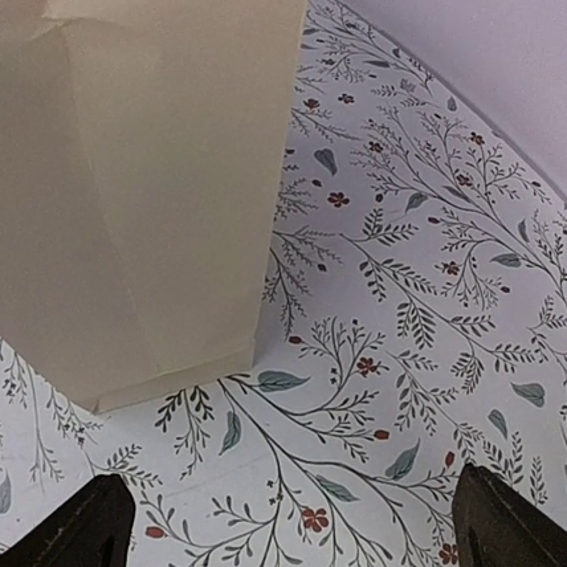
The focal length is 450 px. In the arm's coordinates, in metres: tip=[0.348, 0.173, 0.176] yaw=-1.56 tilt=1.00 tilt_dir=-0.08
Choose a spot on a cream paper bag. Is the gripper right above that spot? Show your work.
Cream paper bag: at (74, 113)
Where the gripper would land: (251, 513)
Gap right in the picture: about -0.054 m
Gap up in the picture: about 0.075 m
Picture right, in the arm's axes = (cos(yaw), sin(yaw)) = (cos(-1.56), sin(-1.56)) = (0.011, -1.000)
Picture up, in the arm's axes = (-sin(yaw), cos(yaw)) = (1.000, 0.011)
Move = gap right * picture right + gap up * picture up = -0.054 * (0.011, -1.000) + 0.075 * (1.000, 0.011) = (0.074, 0.055) m
Target = tip + move = (0.348, 0.173) + (0.074, 0.055) = (0.422, 0.228) m
Length of the move = sqrt(0.074^2 + 0.055^2) = 0.092 m
Lined up (within 0.02 m)? 0.092 >= 0.02, so no
